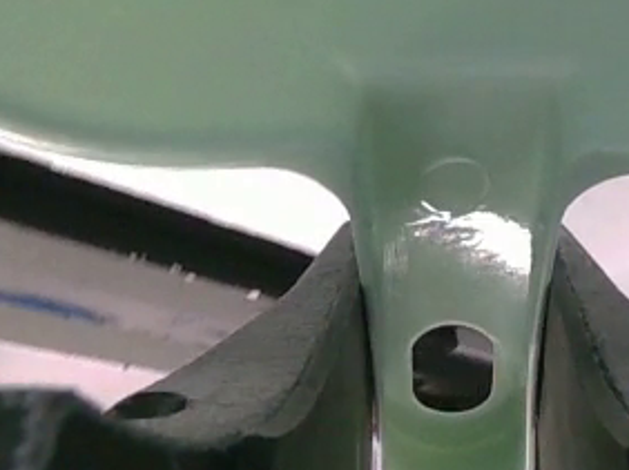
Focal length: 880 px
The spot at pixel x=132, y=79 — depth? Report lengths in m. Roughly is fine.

0.11

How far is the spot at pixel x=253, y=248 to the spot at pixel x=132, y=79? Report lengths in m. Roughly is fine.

0.17

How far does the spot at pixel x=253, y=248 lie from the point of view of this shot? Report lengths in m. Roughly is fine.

0.28

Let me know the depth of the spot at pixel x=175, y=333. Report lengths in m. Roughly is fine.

0.34

